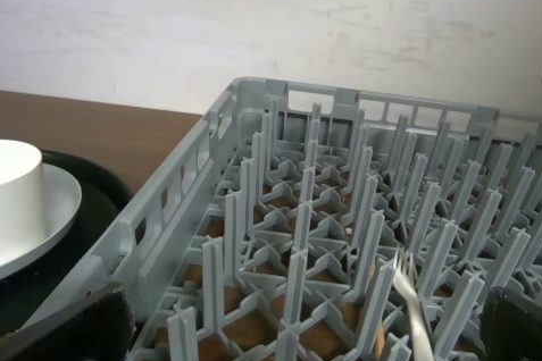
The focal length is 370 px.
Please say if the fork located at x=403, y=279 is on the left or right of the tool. right
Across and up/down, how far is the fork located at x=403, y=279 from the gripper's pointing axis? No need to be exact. 0.08 m right and 0.14 m down
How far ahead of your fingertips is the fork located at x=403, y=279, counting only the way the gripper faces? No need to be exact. about 0.17 m
